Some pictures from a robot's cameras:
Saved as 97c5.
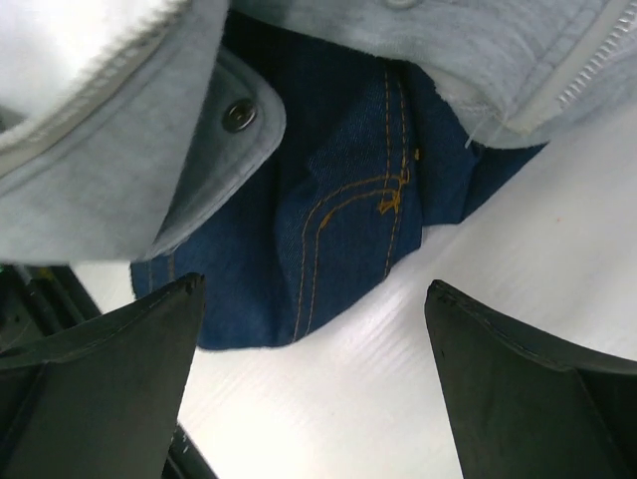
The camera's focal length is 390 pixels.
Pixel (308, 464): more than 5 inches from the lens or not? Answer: Yes.
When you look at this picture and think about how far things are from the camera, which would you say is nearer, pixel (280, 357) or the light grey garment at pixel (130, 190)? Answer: Pretty sure it's the light grey garment at pixel (130, 190).
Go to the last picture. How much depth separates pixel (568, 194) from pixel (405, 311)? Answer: Roughly 1.2 inches farther from the camera.
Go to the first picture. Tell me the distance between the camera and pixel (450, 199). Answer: 6.8 inches from the camera.
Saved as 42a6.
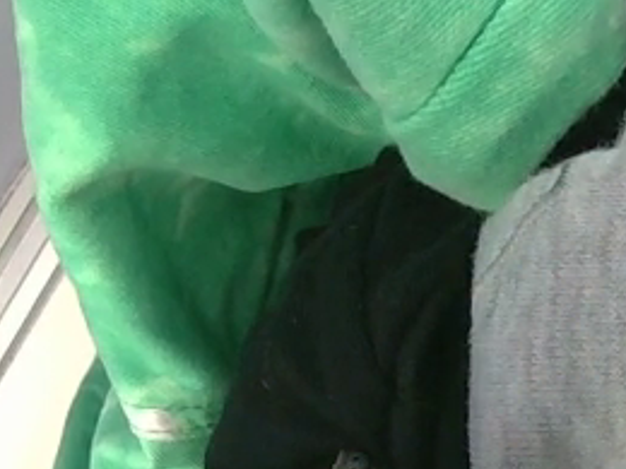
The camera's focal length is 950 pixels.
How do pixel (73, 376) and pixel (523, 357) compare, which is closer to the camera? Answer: Pretty sure it's pixel (523, 357).
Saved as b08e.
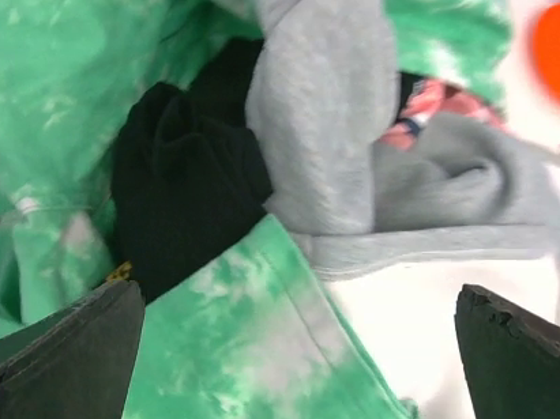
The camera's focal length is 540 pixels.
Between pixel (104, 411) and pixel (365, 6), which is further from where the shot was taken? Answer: Pixel (365, 6) is farther.
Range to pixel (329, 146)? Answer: Its depth is about 10.3 inches.
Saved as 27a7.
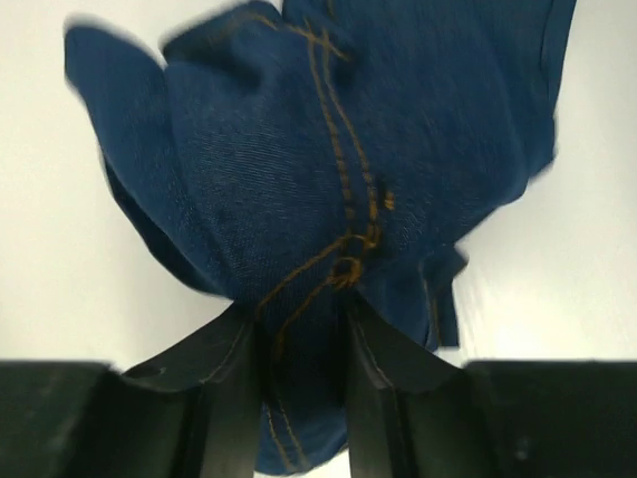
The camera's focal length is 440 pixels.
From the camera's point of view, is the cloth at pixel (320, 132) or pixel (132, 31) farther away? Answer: It would be pixel (132, 31).
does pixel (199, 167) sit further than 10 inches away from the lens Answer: No.
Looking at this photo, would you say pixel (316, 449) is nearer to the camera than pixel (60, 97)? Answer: Yes.
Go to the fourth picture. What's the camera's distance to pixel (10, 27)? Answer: Approximately 14.0 inches.
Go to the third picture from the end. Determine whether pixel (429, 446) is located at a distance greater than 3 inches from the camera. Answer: Yes.
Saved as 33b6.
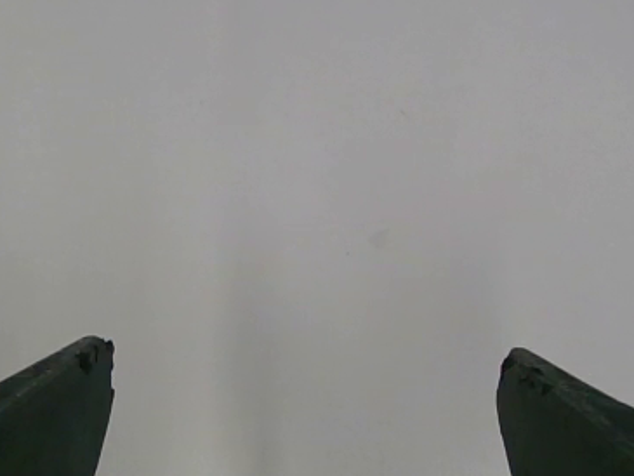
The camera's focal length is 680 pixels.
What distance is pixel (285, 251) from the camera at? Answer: Estimated at 15.8 inches.
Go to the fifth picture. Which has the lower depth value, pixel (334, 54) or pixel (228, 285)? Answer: It's pixel (228, 285).
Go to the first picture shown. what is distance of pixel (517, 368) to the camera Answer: 3.1 inches or so.
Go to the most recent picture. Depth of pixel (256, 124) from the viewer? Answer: It's 17.2 inches away.
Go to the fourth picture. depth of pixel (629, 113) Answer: Close to 11.4 inches.
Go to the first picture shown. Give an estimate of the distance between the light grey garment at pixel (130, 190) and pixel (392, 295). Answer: My estimate is 5.7 inches.
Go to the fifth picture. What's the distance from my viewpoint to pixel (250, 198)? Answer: Its depth is about 16.4 inches.
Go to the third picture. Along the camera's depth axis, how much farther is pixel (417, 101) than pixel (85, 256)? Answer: 3.5 inches, approximately.
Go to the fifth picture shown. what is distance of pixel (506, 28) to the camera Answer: Close to 18.5 inches.
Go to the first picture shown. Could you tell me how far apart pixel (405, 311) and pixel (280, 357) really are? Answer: That's roughly 3.2 inches.
